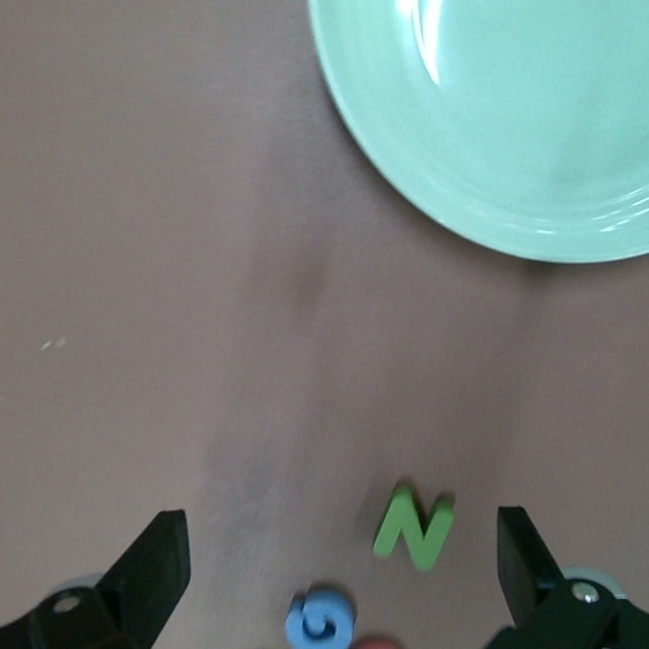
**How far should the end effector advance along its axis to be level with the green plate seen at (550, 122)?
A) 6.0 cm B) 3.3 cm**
A) 6.0 cm

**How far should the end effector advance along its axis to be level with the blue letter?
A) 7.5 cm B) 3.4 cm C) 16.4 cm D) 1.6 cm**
A) 7.5 cm

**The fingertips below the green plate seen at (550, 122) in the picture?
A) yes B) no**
A) yes

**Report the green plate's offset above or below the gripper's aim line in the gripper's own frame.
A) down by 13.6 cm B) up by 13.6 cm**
B) up by 13.6 cm

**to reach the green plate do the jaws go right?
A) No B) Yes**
B) Yes

